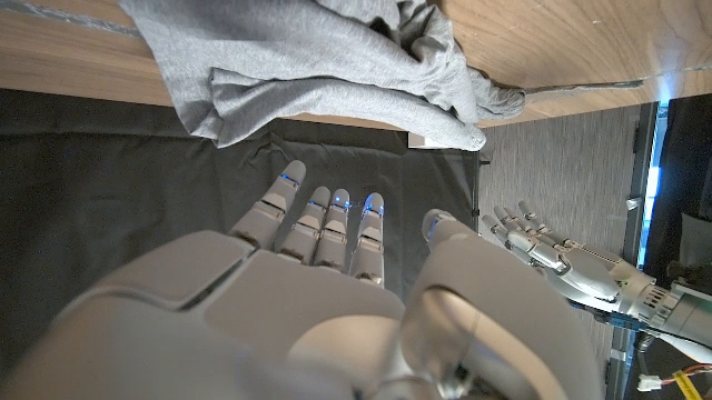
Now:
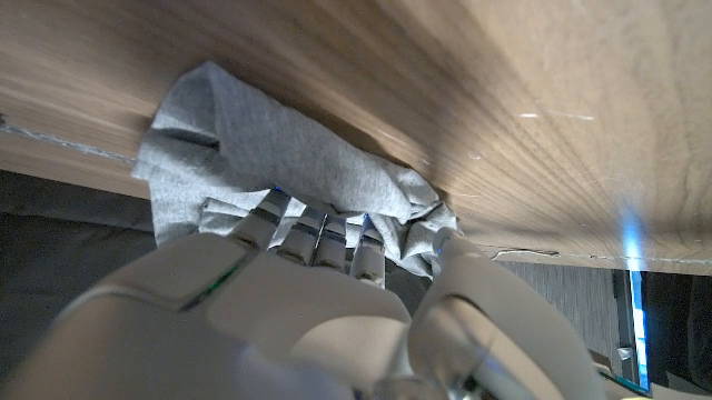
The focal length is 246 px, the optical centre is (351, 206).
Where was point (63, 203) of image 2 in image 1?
[87, 117]
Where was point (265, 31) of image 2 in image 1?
out of view
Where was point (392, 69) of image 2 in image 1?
out of view
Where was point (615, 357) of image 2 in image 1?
[622, 208]
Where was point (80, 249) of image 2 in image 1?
[120, 158]
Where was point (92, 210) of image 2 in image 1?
[115, 121]
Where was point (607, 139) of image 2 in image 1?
out of view
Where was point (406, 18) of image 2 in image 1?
out of view
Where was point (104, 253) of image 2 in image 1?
[141, 160]
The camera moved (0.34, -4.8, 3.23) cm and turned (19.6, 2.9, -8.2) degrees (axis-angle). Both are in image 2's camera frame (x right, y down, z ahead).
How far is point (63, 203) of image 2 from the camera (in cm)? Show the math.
In image 1: (87, 117)
Lens distortion: small, but non-square pixels can throw off triangulation
Depth by eye ~ 35.0 cm
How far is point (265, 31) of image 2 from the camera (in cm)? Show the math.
In image 1: out of view, so can't triangulate
Depth by eye ~ 6.9 cm
